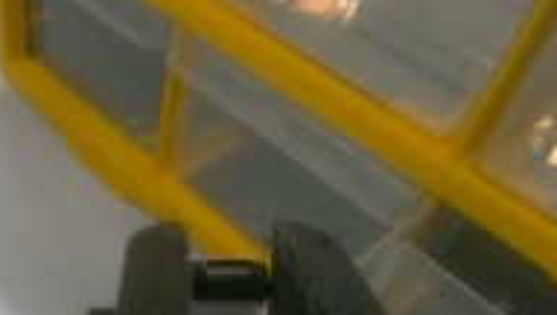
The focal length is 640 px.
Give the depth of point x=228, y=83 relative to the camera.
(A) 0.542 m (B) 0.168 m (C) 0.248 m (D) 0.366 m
(C)
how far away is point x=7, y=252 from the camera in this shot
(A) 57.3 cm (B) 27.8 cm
(B)
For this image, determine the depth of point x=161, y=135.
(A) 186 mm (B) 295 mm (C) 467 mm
(B)
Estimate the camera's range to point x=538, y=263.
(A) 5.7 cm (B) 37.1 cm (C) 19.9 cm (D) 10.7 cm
(C)
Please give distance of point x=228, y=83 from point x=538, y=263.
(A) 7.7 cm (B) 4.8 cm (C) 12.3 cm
(C)
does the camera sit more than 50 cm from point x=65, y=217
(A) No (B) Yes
(A)
